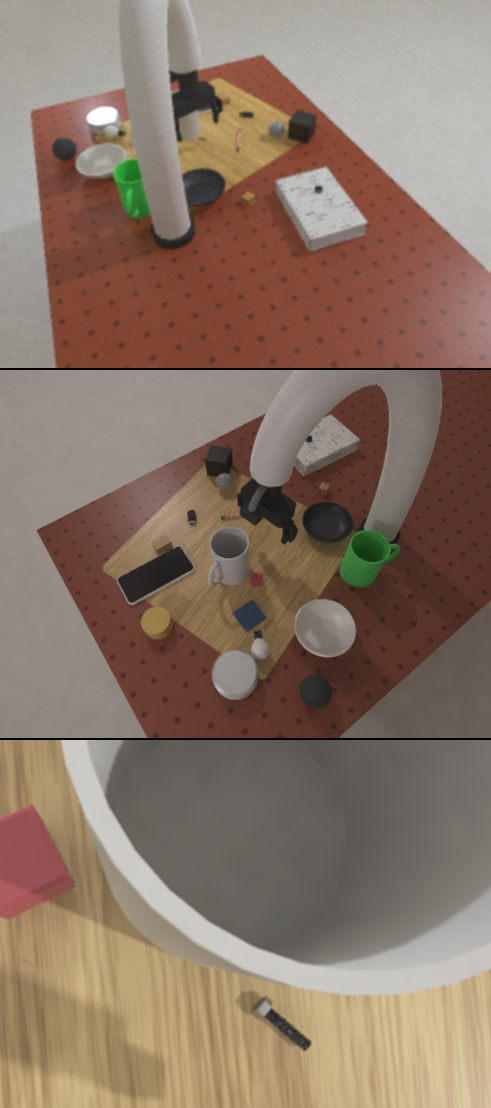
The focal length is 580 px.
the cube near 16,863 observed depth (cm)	15
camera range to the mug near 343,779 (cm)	18
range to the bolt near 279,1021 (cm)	18
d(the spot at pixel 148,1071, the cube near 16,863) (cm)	7
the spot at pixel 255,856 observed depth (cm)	18
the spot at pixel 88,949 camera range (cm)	17
